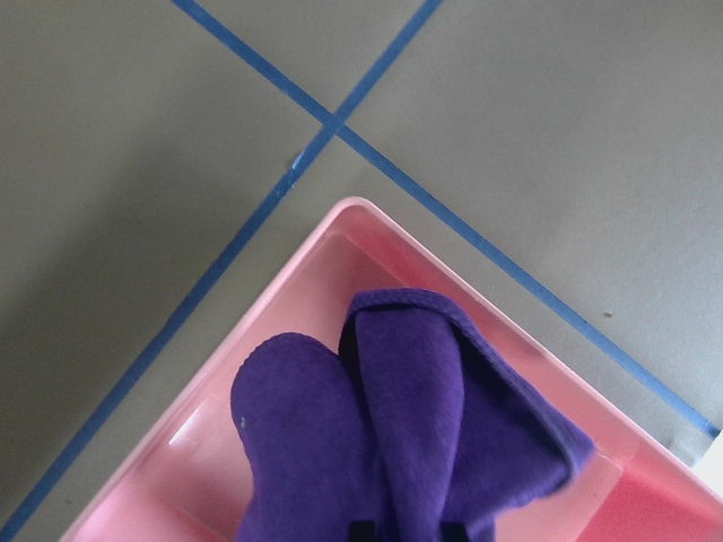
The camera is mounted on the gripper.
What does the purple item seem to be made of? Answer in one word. Fabric
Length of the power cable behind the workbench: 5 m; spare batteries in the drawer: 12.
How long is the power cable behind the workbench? 5 m long
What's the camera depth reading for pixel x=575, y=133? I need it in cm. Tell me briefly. 41.3 centimetres.
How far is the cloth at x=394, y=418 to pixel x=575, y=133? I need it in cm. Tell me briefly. Somewhere around 31.6 centimetres.
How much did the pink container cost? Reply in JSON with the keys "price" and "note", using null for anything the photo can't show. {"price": null, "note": "The photo can't show what the container cost."}
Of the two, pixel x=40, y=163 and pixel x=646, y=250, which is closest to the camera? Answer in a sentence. Pixel x=40, y=163 is closer to the camera.
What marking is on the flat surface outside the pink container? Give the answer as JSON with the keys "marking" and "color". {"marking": "straight lines that cross", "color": "blue"}
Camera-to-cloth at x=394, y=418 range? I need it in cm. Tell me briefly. Roughly 19.3 centimetres.
